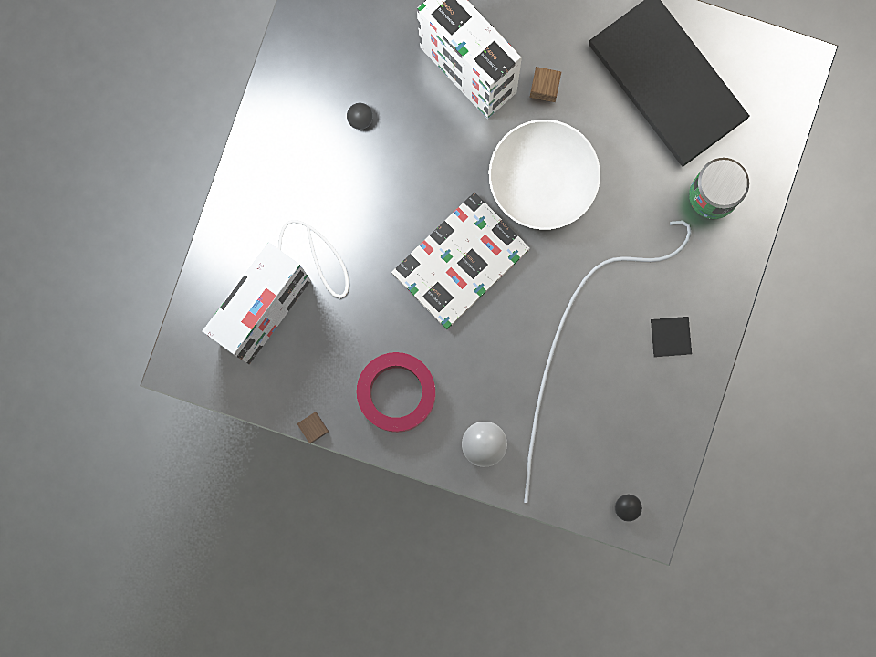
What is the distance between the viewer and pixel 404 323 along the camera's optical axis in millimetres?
2698

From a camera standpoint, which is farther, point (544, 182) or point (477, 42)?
point (544, 182)

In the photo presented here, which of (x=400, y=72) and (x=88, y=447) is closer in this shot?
(x=400, y=72)

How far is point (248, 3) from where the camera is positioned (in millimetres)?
3602

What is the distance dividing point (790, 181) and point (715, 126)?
141mm

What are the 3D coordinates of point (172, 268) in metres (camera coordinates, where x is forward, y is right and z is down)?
(3.555, -0.522, -0.117)

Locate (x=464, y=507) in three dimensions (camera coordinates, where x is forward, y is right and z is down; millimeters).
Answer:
(3505, 52, 347)

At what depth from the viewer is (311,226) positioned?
2.71m

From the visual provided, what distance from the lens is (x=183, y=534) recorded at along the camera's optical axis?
3506mm

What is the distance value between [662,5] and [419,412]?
0.71 m

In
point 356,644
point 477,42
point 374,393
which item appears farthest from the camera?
point 356,644

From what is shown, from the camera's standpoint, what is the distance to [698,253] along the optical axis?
2.70m

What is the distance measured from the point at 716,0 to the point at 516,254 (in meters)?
1.14

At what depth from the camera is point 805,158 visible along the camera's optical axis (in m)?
3.56

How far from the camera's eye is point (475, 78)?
255.2cm

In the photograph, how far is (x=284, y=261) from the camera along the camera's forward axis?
251.8cm

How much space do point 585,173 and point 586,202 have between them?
0.05 m
